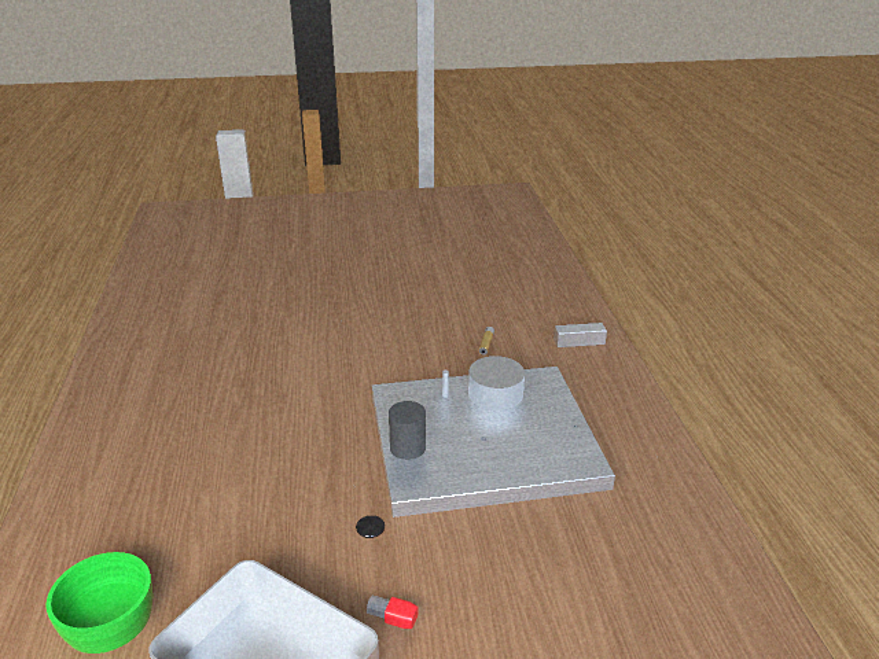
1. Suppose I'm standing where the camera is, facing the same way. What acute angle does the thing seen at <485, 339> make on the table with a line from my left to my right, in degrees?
77°.
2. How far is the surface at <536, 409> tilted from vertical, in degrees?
90°.
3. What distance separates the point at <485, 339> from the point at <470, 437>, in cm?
17.4 centimetres.
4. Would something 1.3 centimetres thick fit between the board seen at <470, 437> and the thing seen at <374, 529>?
No.
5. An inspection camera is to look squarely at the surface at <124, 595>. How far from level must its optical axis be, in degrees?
90°.
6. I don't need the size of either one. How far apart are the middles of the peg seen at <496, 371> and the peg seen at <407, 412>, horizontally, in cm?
11.7 centimetres.
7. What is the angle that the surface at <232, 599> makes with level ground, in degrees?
89°.
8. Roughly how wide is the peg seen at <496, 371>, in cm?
5.4 centimetres.
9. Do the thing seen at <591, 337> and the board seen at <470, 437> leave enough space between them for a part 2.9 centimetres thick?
Yes.
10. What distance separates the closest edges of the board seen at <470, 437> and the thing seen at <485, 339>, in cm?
5.4 centimetres.
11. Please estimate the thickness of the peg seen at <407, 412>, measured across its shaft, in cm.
3.3 centimetres.
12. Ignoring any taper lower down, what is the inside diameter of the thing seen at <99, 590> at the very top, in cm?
6.3 centimetres.
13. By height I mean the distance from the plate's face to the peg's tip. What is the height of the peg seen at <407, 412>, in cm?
4.0 centimetres.
